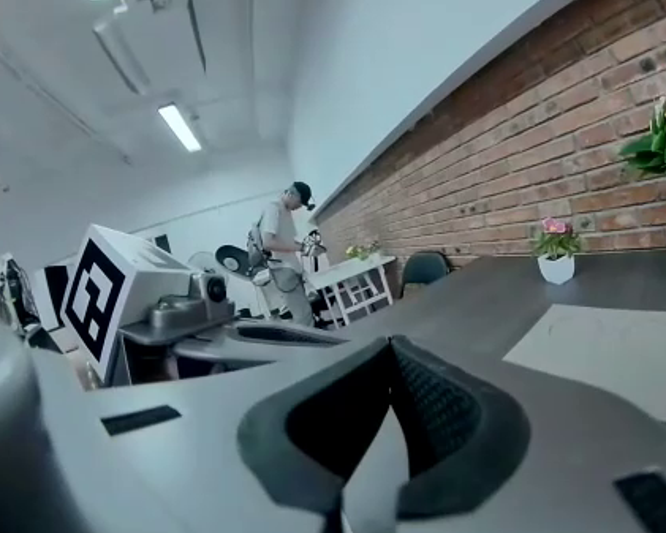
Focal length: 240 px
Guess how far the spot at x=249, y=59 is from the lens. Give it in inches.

77.8

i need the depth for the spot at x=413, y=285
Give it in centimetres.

133.9

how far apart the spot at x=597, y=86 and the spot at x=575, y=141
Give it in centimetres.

16.0

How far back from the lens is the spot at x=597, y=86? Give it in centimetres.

23.0

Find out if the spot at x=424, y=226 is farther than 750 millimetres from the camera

yes

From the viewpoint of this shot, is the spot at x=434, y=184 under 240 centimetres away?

yes

